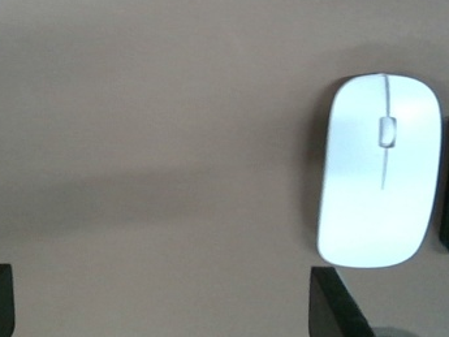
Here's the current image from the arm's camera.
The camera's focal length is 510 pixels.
Prompt: how far is the mouse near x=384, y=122 away from the gripper tips
Measure in millimeters. Just the number.
Response: 148

